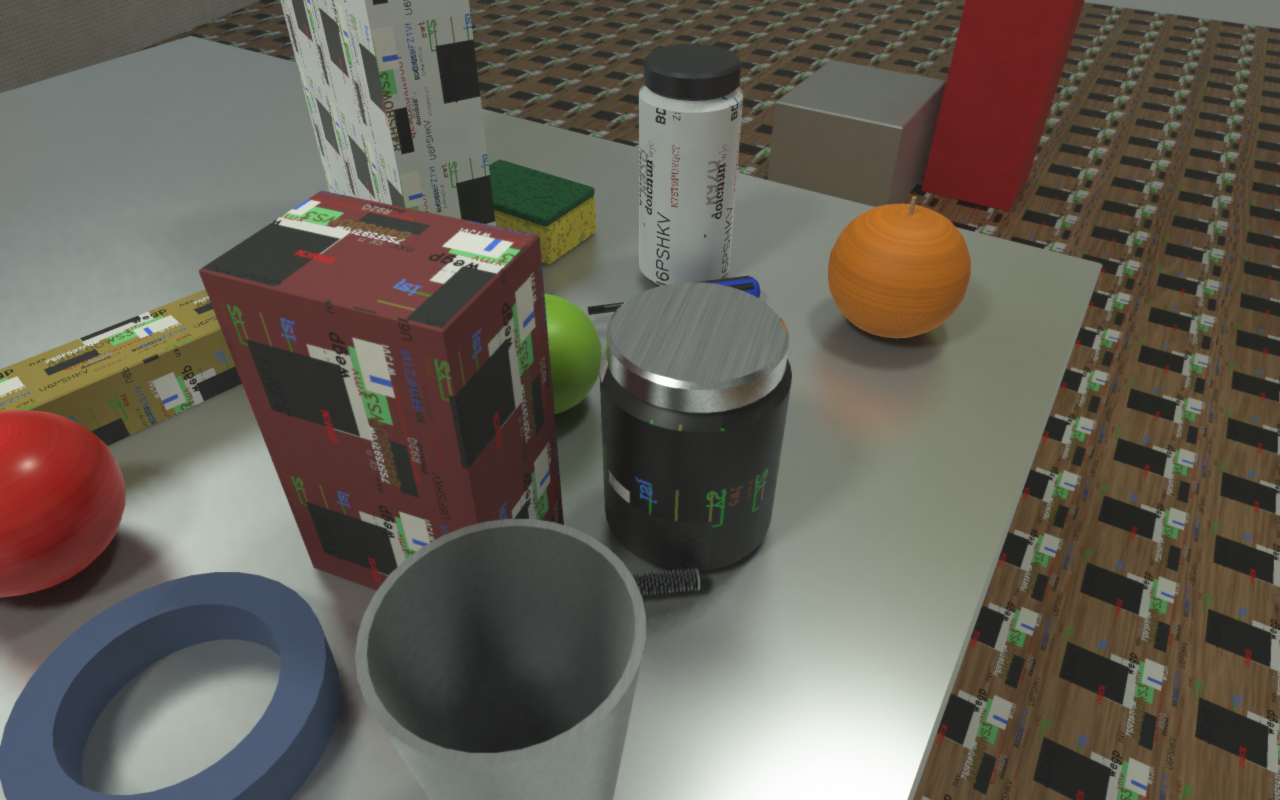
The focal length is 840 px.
Q: Give me the depth of the sponge located at x=542, y=207. Roughly is fine.
A: about 22 in
Q: Along the camera's viewing axis, how much farther is the jar located at x=688, y=162 than the box located at x=393, y=375? Roughly is fine.
A: about 9 in
Q: Is the surface at x=711, y=198 more in the foreground than the surface at x=1118, y=685? Answer yes or no.
A: yes
Q: Guess how far the surface at x=654, y=591 is from the lens. Roughly is fine.
A: about 14 in
Q: What depth does the camera see the surface at x=1227, y=233 at? Roughly is fine.
A: about 89 in
Q: Estimate how far from the lens the surface at x=518, y=383 is. Roughly is fine.
A: about 12 in
Q: Give me the range from the camera to the surface at x=134, y=331. Roughly is fine.
A: about 18 in
